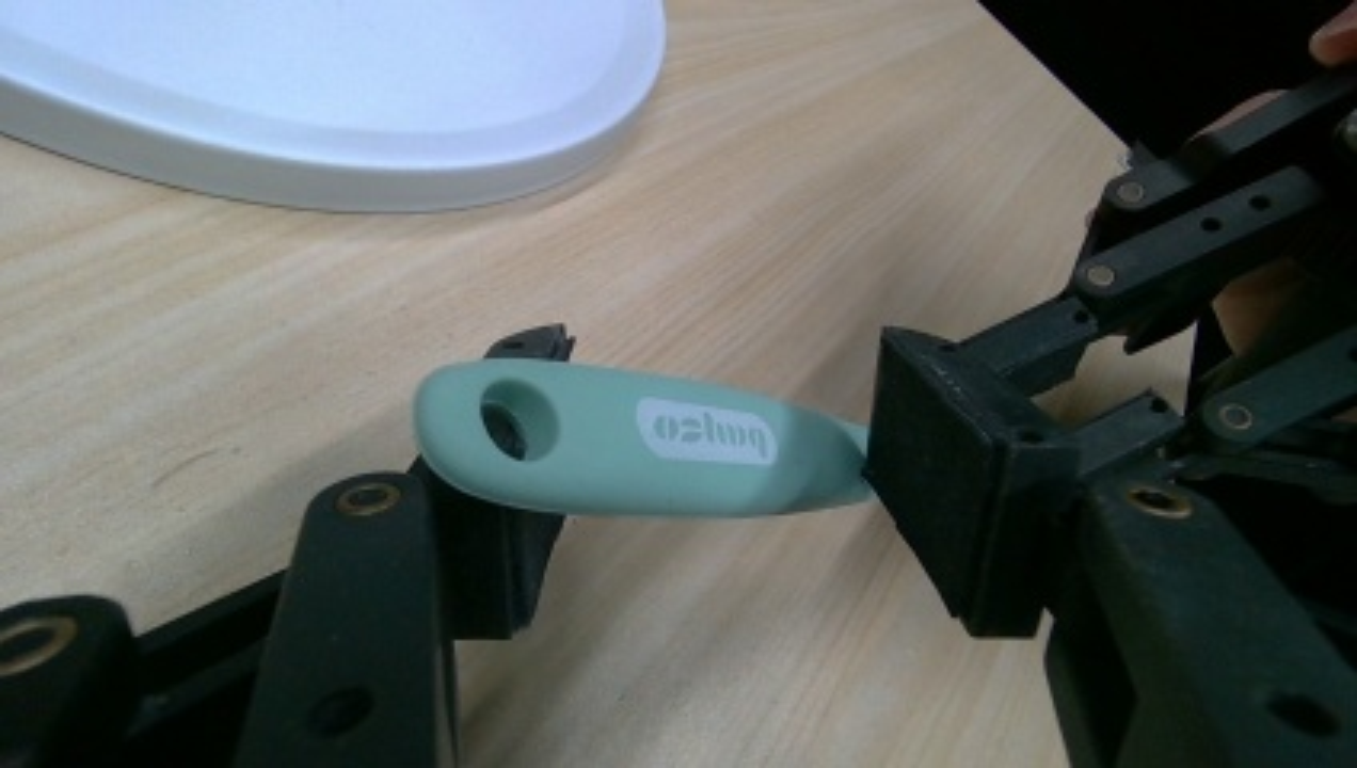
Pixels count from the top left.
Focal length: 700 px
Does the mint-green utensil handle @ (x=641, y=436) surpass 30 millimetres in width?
no
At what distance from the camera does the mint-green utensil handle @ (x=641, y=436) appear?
8.0 centimetres
